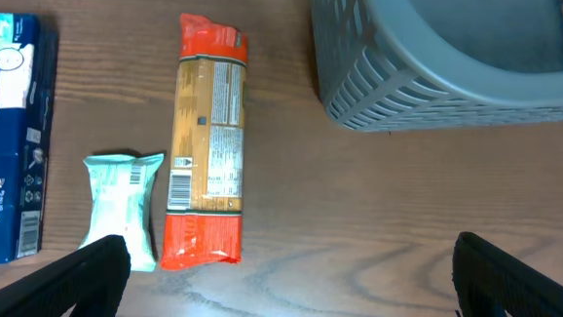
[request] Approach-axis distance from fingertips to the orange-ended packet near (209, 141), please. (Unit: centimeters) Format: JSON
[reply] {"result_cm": 25.1}
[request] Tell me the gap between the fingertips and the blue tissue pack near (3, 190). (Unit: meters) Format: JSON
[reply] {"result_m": 0.344}
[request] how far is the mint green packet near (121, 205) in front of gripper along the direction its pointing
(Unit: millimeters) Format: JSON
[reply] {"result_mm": 200}
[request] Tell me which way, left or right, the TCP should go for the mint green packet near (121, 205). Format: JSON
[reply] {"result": "left"}
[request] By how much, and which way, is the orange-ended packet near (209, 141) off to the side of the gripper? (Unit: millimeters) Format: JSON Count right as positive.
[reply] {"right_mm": -77}
